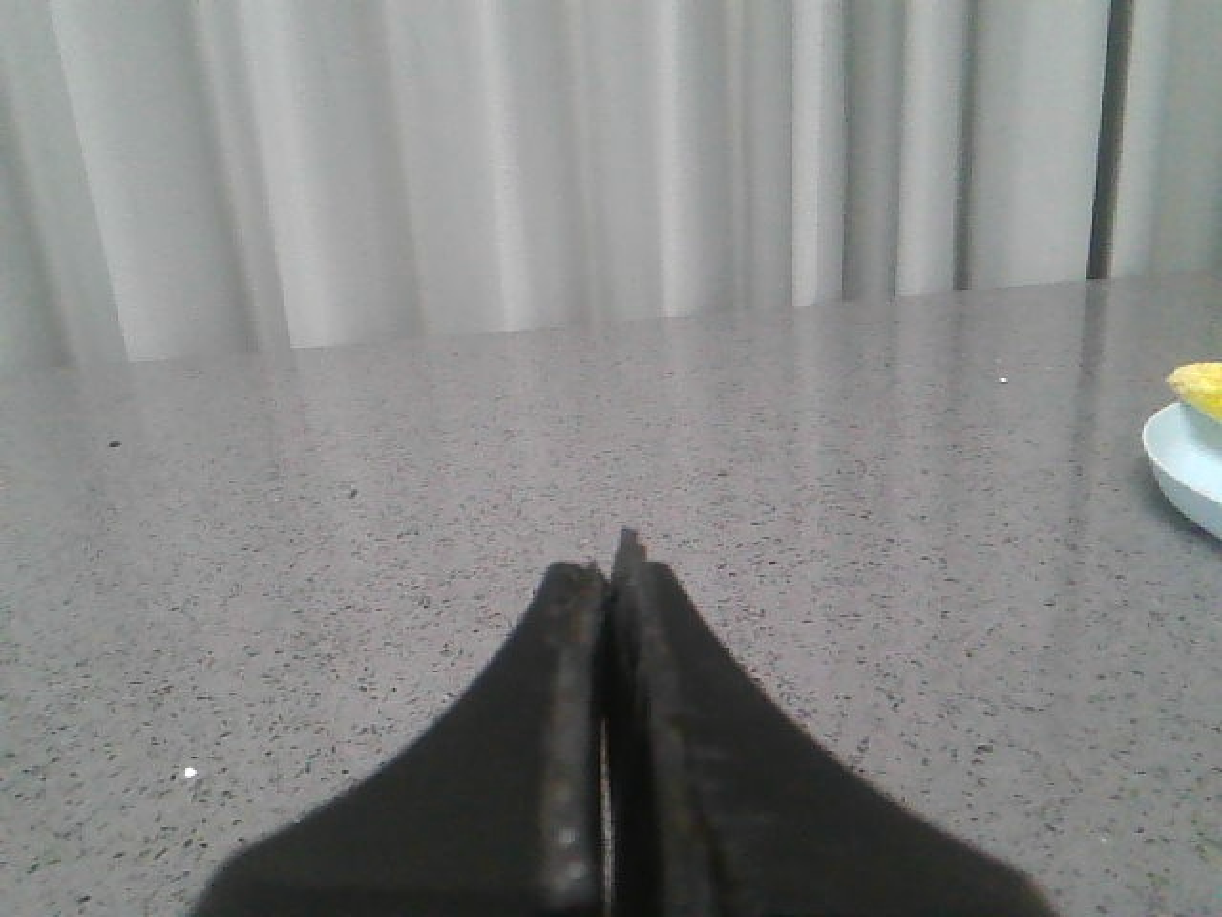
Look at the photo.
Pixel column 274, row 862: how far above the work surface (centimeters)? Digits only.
12.6
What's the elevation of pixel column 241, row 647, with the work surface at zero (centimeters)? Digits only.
0.0
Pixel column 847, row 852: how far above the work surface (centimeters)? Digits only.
12.1
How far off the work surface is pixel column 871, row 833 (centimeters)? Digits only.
12.0
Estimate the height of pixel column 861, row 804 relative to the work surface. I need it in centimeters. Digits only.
11.9
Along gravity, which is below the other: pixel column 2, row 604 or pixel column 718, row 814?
pixel column 2, row 604
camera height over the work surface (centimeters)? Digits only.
17.0
